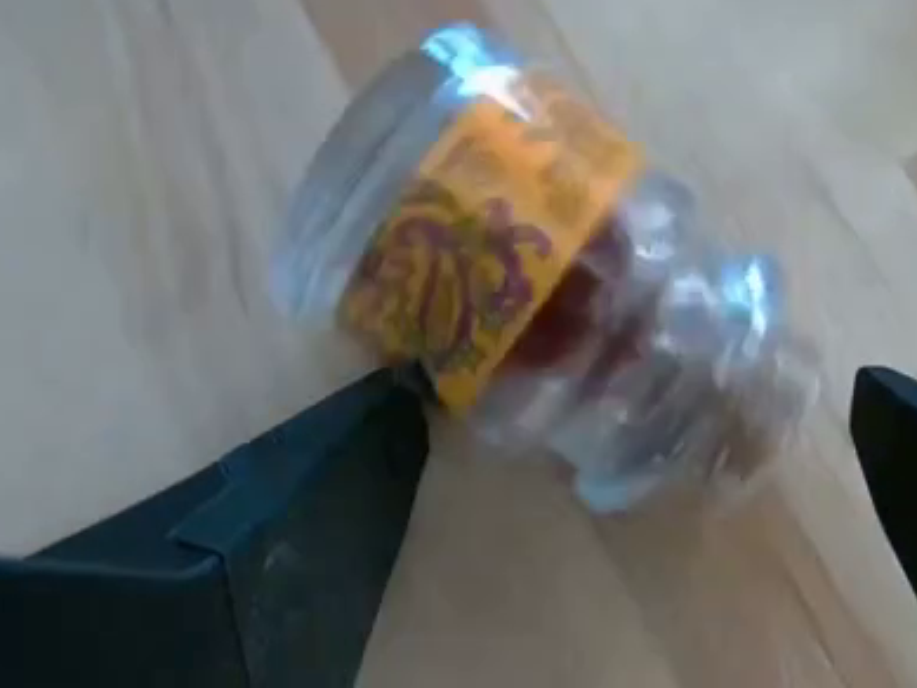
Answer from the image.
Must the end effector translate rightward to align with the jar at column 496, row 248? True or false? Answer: False.
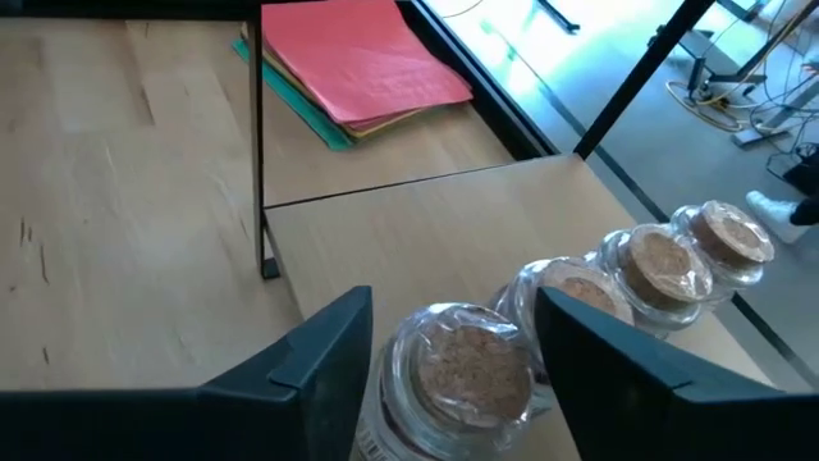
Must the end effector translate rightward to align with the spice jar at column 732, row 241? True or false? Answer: True.
